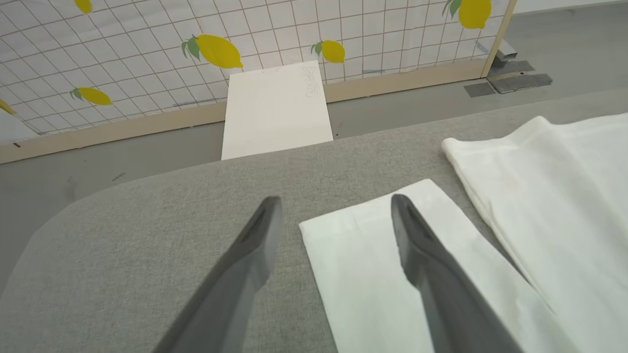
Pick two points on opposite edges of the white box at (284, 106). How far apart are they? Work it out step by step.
Actual size ≈ 21.9 cm
Edge pixels: (225, 117), (325, 100)
Size in the image = √((325 - 225)² + (117 - 100)²) = 101 px
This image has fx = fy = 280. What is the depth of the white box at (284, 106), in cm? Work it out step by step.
Depth = focal length · actual size / size in the image = 280 · 21.9 / 101 = 60.7 cm
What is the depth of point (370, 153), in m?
0.229
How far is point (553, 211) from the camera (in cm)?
17.8
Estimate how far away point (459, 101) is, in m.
0.745
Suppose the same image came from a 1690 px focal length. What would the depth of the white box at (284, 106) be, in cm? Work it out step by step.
Depth = focal length · actual size / size in the image = 1690 · 21.9 / 101 = 366.4 cm
